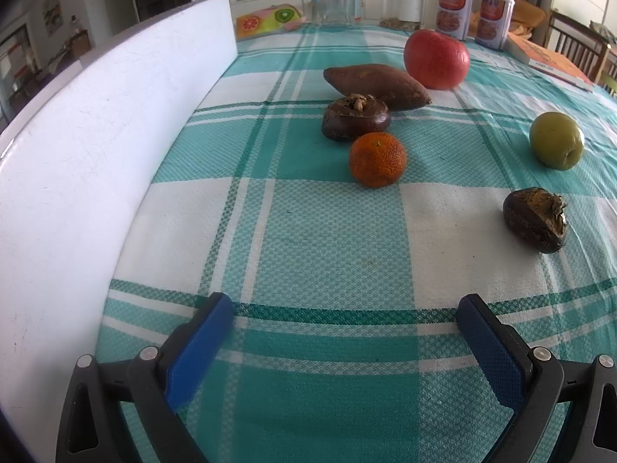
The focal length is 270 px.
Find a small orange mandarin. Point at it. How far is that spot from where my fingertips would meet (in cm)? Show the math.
Where the fingertips would meet: at (343, 289), depth ≈ 13.1 cm
Small orange mandarin: at (377, 159), depth ≈ 13.7 cm
Forward = object depth - fingertip depth = 13.7 - 13.1 = 0.6 cm
Right of the fingertips ≈ 1.8 cm
Down from the fingertips ≈ -6.6 cm
Total distance = sqrt(forward^2 + right^2 + down^2) = sqrt(0.6^2 + 1.8^2 + (-6.6)^2) = 6.9 cm
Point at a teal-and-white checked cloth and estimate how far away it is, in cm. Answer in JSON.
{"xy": [329, 236], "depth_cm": 13.3}
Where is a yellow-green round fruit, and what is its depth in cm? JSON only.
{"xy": [556, 140], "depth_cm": 14.8}
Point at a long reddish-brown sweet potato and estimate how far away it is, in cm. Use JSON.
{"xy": [376, 86], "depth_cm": 18.1}
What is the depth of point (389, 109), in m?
0.190
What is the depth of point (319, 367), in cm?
9.6
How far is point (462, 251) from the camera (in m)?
0.126
